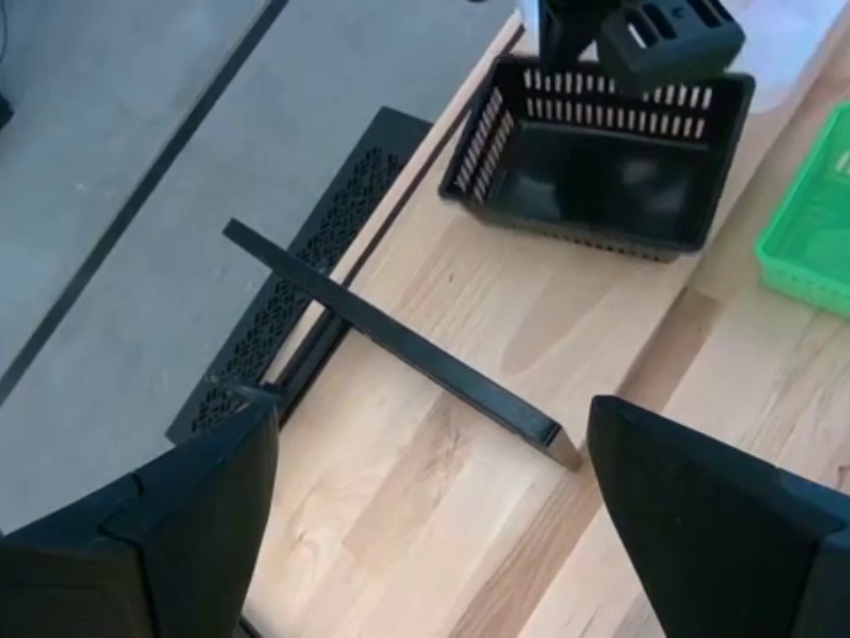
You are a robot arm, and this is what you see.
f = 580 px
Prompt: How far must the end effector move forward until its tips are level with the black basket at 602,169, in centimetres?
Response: 31.5 cm

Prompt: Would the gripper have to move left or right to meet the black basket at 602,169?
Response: right

